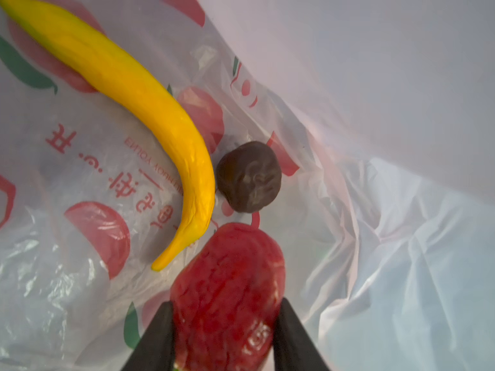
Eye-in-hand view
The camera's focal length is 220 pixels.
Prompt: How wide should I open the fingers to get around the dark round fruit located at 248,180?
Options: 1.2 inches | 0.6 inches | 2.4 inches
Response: 2.4 inches

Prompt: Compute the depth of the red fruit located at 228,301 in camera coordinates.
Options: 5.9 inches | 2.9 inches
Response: 2.9 inches

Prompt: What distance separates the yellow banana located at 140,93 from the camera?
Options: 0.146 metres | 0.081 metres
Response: 0.146 metres

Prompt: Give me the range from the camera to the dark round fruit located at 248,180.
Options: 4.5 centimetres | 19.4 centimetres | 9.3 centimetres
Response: 19.4 centimetres

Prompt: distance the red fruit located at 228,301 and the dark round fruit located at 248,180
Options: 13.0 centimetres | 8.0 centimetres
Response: 13.0 centimetres

